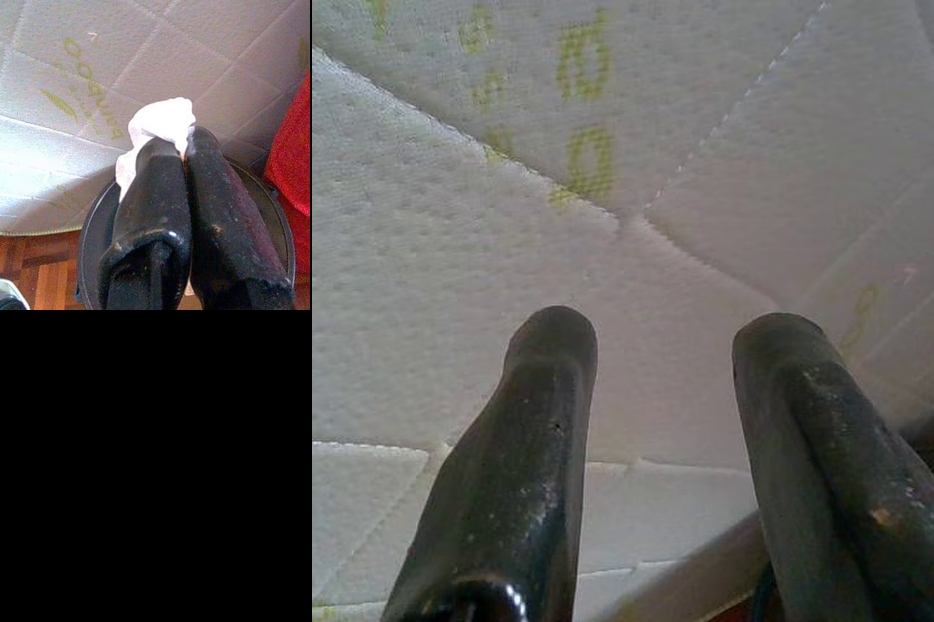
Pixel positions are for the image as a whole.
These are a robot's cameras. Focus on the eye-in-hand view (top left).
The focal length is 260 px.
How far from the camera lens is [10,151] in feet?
1.299

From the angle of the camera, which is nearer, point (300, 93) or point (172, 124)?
point (172, 124)

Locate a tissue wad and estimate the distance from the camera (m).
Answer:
[163,122], 0.087 m

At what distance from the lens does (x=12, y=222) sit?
0.625 meters

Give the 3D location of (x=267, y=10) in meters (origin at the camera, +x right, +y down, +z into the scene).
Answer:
(0.117, -0.150, 0.261)

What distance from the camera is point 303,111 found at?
265 mm

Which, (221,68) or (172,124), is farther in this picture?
(221,68)

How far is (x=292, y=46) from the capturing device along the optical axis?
0.986ft

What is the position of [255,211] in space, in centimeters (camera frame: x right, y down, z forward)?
(2.4, 1.3, 6.0)

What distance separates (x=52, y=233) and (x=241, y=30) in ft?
2.264

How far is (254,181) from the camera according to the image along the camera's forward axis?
1.247 feet

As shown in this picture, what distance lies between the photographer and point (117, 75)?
30.7cm

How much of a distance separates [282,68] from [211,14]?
131 mm

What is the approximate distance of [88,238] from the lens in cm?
41.7

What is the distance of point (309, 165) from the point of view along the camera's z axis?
0.972ft

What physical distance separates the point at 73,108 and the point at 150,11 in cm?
15.5

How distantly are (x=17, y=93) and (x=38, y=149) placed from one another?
112 millimetres

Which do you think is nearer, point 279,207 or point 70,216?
point 279,207
